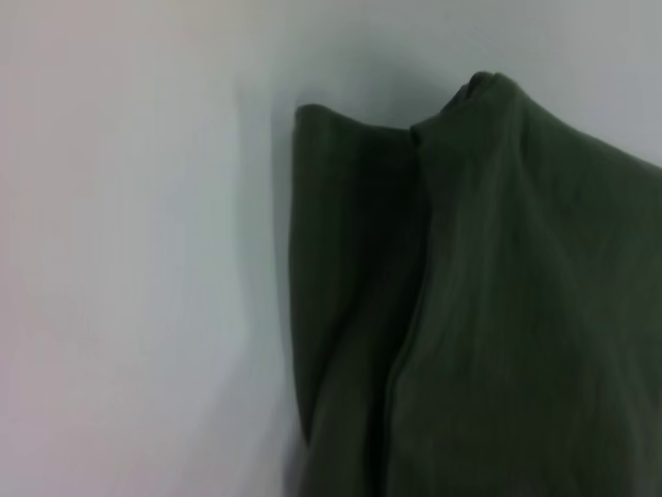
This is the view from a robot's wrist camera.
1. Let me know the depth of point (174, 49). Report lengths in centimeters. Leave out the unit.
17.4
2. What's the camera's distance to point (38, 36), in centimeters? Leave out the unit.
15.6
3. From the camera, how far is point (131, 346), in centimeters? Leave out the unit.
16.4
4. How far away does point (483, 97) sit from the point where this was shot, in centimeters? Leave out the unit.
18.6
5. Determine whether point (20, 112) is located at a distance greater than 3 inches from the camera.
yes
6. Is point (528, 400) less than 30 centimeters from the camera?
yes
